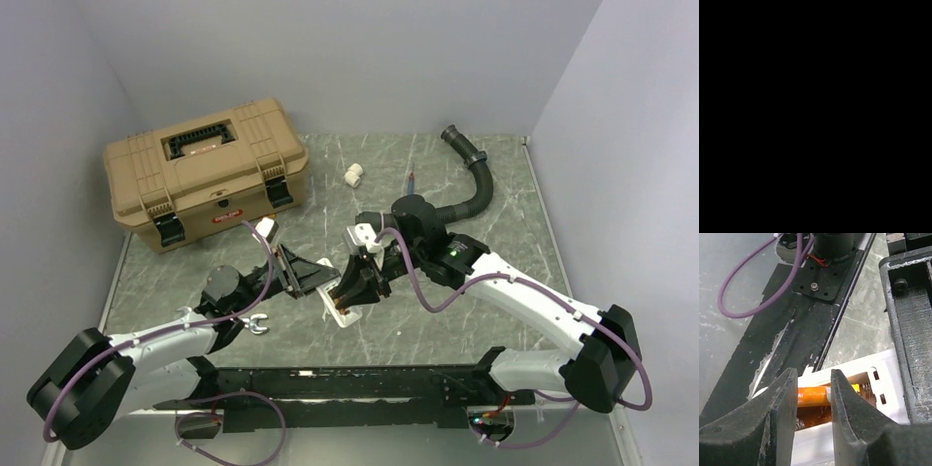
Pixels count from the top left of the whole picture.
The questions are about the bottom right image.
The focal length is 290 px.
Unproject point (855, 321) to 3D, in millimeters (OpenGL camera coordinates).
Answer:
(59, 42, -430)

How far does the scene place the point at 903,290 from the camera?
6.04 inches

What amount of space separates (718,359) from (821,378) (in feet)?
0.98

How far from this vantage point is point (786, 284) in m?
0.37

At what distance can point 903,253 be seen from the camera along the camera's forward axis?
0.15 m

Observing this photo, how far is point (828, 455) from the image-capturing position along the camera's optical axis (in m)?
0.15

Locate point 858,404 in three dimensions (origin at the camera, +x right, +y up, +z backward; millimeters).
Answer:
(14, -18, -96)

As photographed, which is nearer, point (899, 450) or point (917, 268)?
point (899, 450)

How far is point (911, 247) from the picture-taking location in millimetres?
155

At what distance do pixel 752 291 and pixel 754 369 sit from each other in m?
0.14

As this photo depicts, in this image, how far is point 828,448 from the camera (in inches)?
5.84

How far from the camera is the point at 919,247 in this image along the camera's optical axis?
0.509ft

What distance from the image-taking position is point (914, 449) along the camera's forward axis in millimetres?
32

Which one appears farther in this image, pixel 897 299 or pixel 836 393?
pixel 897 299

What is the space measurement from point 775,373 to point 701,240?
307 mm

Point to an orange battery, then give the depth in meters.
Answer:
(813, 395), 0.151 meters

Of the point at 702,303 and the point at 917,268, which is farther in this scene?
the point at 702,303

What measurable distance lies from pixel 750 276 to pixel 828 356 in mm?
194
